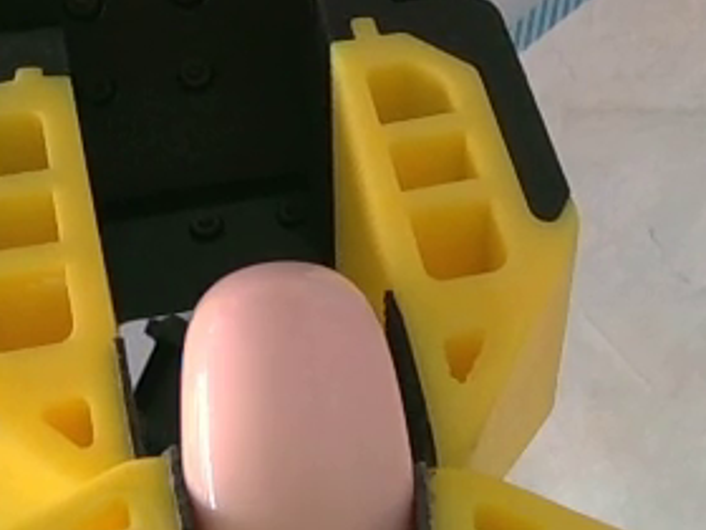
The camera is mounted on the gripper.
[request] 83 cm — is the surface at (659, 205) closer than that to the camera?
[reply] Yes
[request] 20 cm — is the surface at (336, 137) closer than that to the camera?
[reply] Yes
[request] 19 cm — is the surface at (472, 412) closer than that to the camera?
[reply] Yes
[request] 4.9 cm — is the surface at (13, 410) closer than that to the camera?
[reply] No
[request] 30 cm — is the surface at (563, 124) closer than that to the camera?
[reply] No
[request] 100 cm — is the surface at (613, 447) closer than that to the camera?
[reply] Yes
